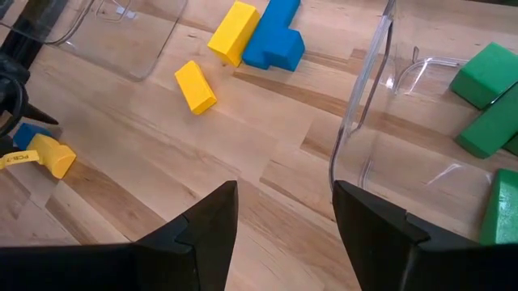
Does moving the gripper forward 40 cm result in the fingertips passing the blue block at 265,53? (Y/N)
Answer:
Y
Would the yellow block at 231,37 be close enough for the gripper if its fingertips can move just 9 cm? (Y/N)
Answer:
N
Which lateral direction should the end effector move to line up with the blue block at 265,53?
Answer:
left
